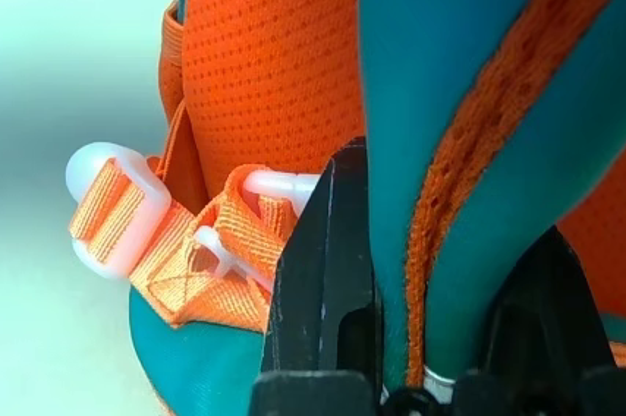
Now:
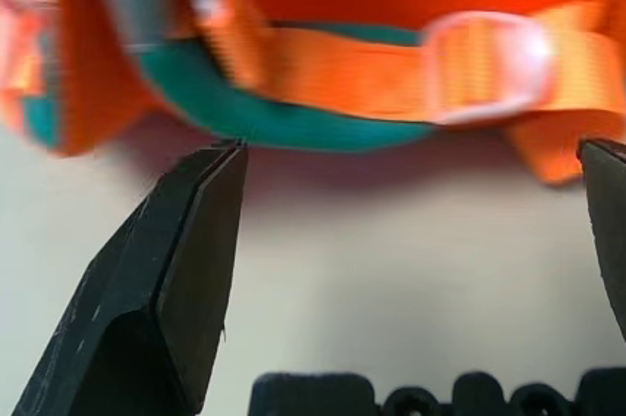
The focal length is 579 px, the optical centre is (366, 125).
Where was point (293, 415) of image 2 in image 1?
on the gripper
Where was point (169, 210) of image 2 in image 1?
on the gripper
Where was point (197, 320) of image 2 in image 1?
on the gripper
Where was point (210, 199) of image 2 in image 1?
on the gripper
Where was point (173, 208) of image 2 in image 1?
on the gripper
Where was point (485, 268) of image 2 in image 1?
out of view
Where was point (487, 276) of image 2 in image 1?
out of view
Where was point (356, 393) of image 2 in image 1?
on the gripper
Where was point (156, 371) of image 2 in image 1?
on the gripper
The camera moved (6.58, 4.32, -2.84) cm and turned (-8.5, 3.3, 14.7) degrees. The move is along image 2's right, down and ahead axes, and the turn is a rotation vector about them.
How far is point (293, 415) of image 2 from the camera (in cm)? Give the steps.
Match in image 1: it moves with the camera, so can't triangulate
Estimated depth ≈ 5.8 cm
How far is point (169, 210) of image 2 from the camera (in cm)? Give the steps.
Match in image 1: it moves with the camera, so can't triangulate
Estimated depth ≈ 9.2 cm
